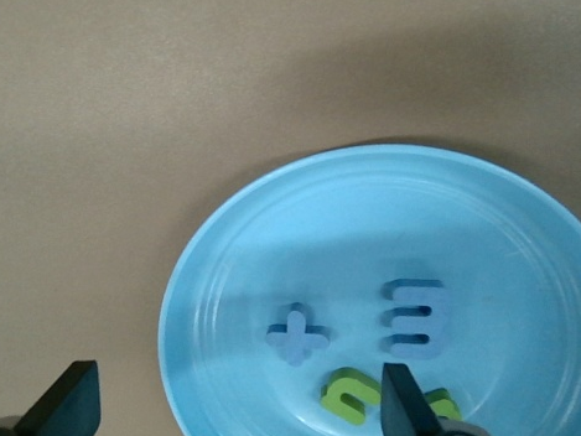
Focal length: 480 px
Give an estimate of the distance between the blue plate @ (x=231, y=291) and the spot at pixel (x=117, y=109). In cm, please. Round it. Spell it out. ten centimetres
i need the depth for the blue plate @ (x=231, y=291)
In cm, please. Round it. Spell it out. twenty-three centimetres
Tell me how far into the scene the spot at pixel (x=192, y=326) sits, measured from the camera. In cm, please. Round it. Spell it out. twenty-three centimetres
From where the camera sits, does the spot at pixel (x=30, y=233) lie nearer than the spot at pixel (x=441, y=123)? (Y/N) N
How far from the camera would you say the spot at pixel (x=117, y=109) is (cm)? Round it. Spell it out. twenty-two centimetres
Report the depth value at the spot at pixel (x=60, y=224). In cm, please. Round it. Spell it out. twenty-four centimetres
